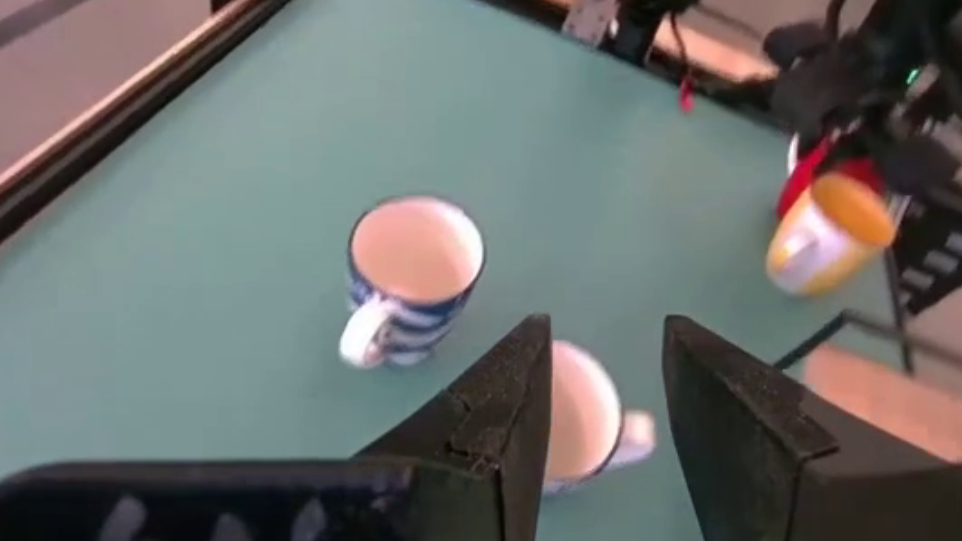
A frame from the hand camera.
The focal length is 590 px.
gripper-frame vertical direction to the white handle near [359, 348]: down
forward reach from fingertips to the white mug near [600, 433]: 0.177 metres
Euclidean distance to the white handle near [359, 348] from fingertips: 0.264 metres
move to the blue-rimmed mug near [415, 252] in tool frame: left: 0.098 metres; down: 0.078 metres; forward: 0.243 metres
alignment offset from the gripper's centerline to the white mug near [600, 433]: right: 0.015 metres; down: 0.162 metres
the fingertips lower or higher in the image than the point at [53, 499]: higher
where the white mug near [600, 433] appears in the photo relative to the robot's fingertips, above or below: below
